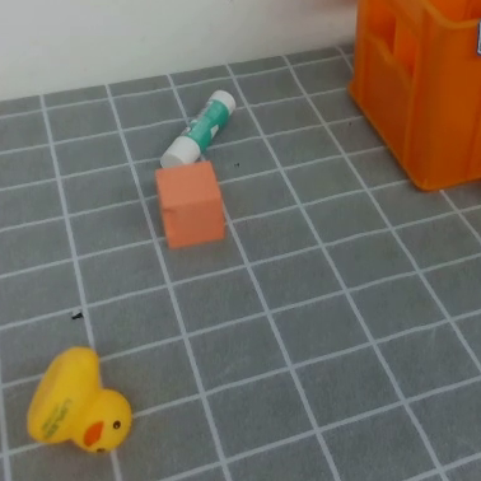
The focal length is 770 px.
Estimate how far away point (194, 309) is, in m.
0.451
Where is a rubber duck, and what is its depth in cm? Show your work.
Pixel: (73, 407)
Edge pixels: (36, 389), (129, 407)
Size in the image = sqrt((129 - 36)**2 + (407 - 389)**2) = 95 px
Physical size ~ 4.6 cm
Distance = focal length * physical size / size in the image = 770 * 4.6 / 95 = 37.3 cm
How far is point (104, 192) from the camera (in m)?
0.522
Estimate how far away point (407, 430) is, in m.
0.398
